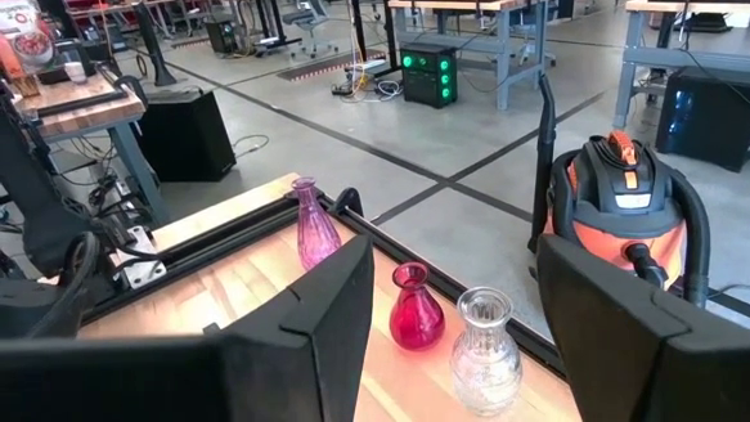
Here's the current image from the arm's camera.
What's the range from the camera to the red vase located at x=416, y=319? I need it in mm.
495 mm

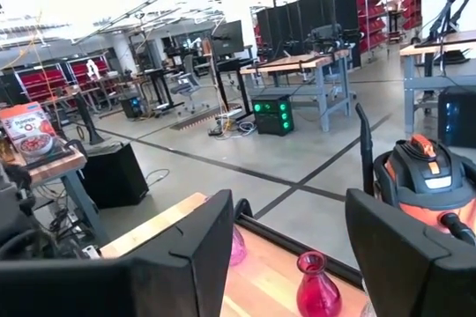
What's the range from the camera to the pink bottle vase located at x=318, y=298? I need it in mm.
421 mm

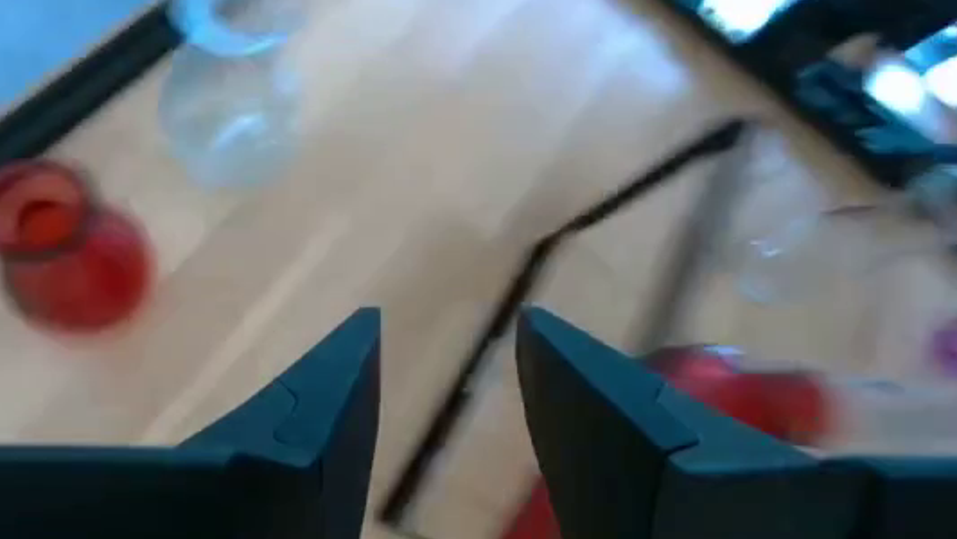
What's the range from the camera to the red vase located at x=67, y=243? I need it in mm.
234 mm

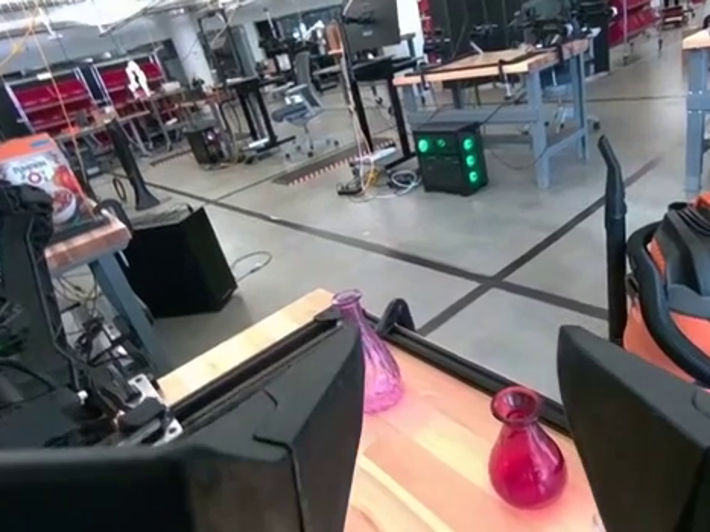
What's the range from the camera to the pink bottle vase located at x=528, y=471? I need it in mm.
424 mm

